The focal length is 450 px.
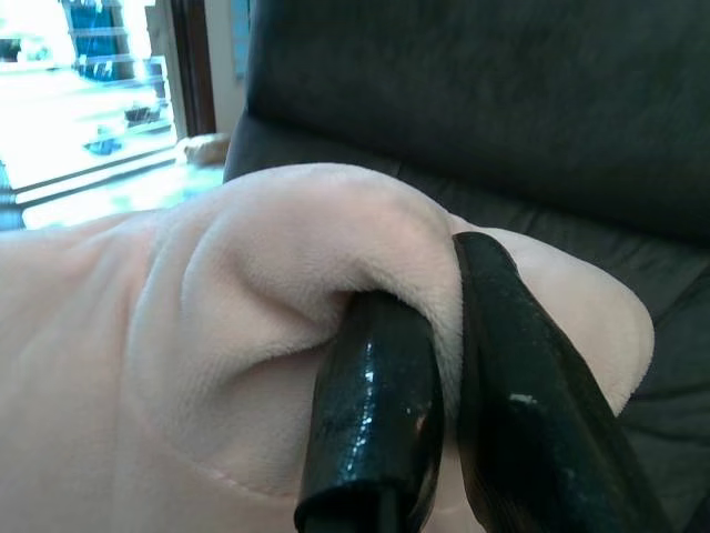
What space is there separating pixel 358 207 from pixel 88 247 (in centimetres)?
8.5

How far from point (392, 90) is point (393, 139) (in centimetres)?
5.2

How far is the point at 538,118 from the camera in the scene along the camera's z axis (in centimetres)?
41.0

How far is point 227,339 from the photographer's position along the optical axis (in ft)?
0.241

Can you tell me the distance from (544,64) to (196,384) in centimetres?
42.7

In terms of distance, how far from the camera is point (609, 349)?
8.5 cm

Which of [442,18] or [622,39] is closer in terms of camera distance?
[622,39]

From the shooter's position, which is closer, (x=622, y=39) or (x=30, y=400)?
(x=30, y=400)

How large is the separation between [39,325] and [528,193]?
0.436 meters

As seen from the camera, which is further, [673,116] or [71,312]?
[673,116]

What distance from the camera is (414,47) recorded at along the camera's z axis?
1.467 feet

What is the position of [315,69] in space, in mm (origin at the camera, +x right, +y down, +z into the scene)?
(-41, -217, 510)

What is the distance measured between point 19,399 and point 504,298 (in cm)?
10.2

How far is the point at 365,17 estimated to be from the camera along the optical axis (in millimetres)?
468

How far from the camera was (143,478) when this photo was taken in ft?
0.282

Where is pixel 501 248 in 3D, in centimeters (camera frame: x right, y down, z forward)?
(2.8, -0.2, 8.3)

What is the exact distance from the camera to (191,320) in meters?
0.077

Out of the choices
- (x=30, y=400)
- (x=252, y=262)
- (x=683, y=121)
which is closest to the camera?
(x=252, y=262)

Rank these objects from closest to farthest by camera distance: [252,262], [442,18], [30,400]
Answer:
[252,262] → [30,400] → [442,18]

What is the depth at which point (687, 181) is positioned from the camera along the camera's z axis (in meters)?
0.378

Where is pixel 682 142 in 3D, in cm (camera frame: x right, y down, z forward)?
(27.6, -9.7, 36.9)

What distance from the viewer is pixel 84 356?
9.8 centimetres

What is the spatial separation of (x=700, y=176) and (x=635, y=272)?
0.100 meters
